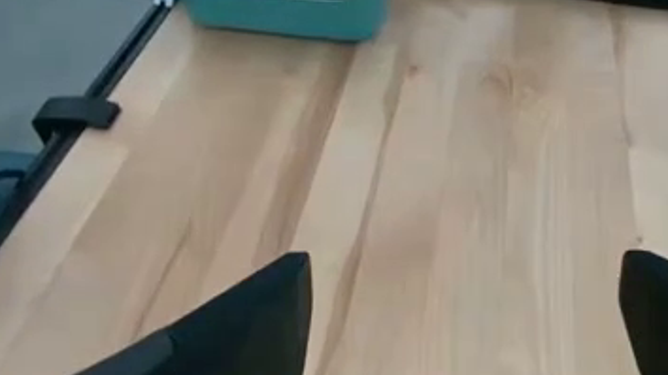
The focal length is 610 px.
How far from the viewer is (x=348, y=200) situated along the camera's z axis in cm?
42.3

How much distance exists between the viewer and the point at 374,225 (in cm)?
40.9

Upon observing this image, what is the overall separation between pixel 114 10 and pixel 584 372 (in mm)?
1892

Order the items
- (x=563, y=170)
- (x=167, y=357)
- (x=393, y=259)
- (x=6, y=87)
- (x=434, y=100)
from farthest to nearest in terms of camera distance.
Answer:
(x=6, y=87)
(x=434, y=100)
(x=563, y=170)
(x=393, y=259)
(x=167, y=357)

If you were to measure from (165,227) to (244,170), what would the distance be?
6.7cm

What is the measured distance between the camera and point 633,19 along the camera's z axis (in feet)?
1.801

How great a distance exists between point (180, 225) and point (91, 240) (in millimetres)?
55

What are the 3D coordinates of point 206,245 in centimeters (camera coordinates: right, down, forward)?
(-8.0, 3.7, 40.3)

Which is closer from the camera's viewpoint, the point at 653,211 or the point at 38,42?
the point at 653,211

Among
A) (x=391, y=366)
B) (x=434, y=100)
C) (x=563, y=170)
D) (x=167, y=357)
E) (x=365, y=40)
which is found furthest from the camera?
(x=365, y=40)

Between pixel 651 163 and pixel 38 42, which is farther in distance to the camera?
pixel 38 42

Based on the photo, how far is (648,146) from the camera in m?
0.446

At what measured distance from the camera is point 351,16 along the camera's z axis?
0.506 meters

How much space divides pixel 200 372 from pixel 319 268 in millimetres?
324

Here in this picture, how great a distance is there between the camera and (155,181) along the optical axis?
439mm

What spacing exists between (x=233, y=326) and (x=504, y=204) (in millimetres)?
363

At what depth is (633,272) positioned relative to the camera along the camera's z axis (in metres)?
0.098

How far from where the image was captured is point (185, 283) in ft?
1.267

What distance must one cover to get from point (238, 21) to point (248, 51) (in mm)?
29

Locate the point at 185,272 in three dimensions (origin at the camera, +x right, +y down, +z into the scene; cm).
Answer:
(-9.0, 5.2, 39.1)

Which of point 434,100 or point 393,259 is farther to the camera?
point 434,100

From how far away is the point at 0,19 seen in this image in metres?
1.897

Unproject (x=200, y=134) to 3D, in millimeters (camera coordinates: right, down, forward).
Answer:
(-97, -40, 467)
